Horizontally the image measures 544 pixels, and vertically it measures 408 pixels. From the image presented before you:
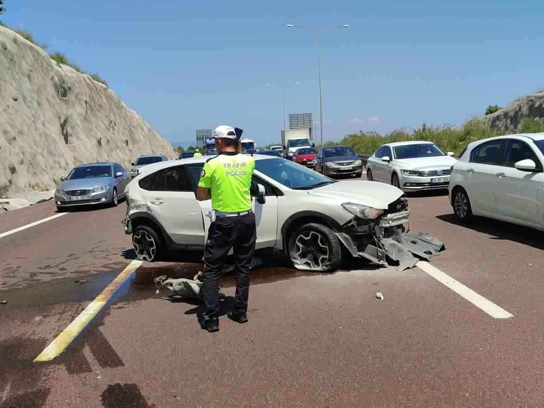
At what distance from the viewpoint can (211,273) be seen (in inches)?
198

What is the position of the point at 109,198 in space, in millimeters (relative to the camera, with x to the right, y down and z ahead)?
(-5269, -183, 17292)

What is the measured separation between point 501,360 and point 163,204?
16.8 feet

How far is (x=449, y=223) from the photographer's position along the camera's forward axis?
10.0 metres

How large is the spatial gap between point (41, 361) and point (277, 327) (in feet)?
6.64

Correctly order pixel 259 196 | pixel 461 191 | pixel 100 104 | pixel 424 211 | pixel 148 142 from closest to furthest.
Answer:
pixel 259 196 → pixel 461 191 → pixel 424 211 → pixel 100 104 → pixel 148 142

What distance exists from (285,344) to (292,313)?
31.2 inches

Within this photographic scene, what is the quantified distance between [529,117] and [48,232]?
53824mm

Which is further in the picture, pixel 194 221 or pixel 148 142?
pixel 148 142

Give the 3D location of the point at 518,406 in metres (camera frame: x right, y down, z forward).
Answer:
(1.48, 1.22, 3.24)

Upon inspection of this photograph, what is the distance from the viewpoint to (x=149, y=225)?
7.95 meters

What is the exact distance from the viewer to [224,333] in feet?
15.9

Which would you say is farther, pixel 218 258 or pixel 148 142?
pixel 148 142

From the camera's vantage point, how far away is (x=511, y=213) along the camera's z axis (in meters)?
8.31

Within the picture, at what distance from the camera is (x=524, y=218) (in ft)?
26.1

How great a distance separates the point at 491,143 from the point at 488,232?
1573 mm

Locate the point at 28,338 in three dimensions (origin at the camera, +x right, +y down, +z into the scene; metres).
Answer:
(-2.31, 1.28, 5.03)

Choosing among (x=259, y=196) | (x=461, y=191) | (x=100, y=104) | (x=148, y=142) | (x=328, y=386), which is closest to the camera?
(x=328, y=386)

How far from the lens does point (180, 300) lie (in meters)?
6.03

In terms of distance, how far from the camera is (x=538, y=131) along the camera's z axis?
102 ft

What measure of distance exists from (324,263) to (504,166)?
390 centimetres

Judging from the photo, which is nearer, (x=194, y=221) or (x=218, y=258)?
(x=218, y=258)

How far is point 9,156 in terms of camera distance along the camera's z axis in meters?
25.7
